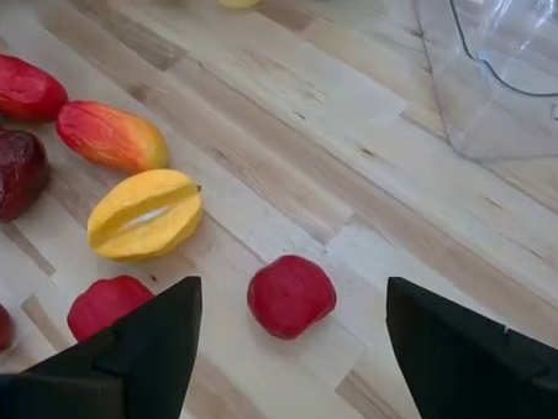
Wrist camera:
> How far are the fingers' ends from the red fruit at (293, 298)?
Measured from the fingertips, the red fruit at (293, 298) is 18 centimetres away.
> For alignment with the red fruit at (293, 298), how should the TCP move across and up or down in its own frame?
The sideways and vertical offset from the gripper's axis to the red fruit at (293, 298) is 2 centimetres right and 9 centimetres down.
